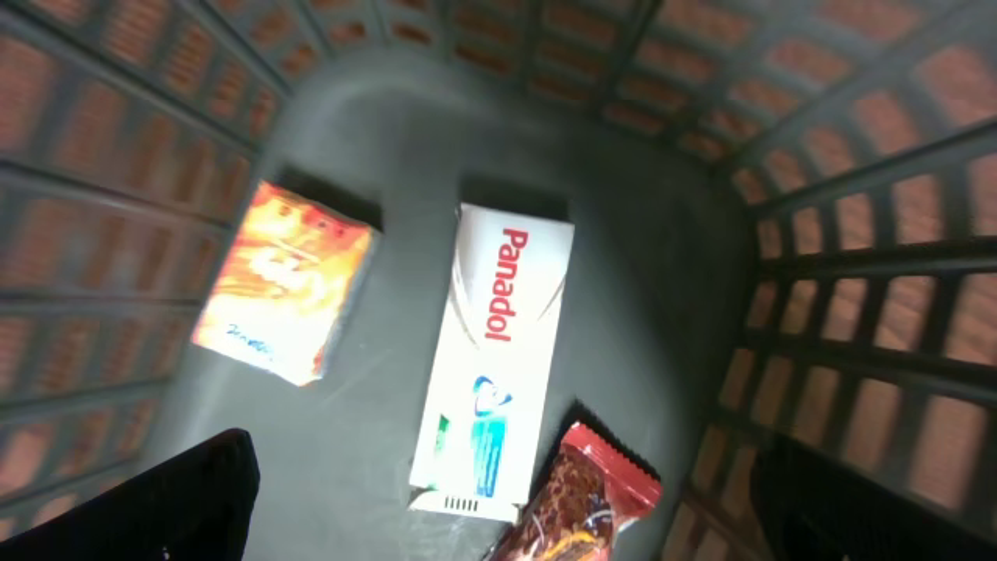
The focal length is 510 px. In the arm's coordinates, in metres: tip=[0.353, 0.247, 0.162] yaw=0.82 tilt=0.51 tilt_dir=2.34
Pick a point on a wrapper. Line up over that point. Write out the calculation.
Wrapper: pixel (600, 493)
Going straight down, the gripper lands at: (491, 374)
Error right in the picture ≈ 0.048 m
Error up in the picture ≈ -0.051 m
Picture right, in the arm's axes = (cos(yaw), sin(yaw)) = (cos(0.82), sin(0.82)) = (0.682, 0.731)
Picture up, in the arm's axes = (-sin(yaw), cos(yaw)) = (-0.731, 0.682)
Move = error right × picture right + error up × picture up = 0.048 × (0.682, 0.731) + (-0.051) × (-0.731, 0.682) = (0.070, 0.000) m
Goal = tip + move = (0.353, 0.247) + (0.070, 0.000) = (0.423, 0.247) m
Length of the move = √(0.070² + 0.000²) = 0.070 m
Already lined up (within 0.02 m)? 0.070 ≥ 0.02, so no
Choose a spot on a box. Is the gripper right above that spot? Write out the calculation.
Box: pixel (479, 433)
Going straight down, the gripper lands at: (491, 374)
Error right in the picture ≈ -0.005 m
Error up in the picture ≈ -0.027 m
Picture right, in the arm's axes = (cos(yaw), sin(yaw)) = (cos(0.82), sin(0.82)) = (0.682, 0.731)
Picture up, in the arm's axes = (-sin(yaw), cos(yaw)) = (-0.731, 0.682)
Move = error right × picture right + error up × picture up = -0.005 × (0.682, 0.731) + (-0.027) × (-0.731, 0.682) = (0.016, -0.022) m
Goal = tip + move = (0.353, 0.247) + (0.016, -0.022) = (0.369, 0.225) m
Length of the move = √(0.016² + (-0.022)²) = 0.027 m
Lined up (within 0.02 m)? 0.027 ≥ 0.02, so no
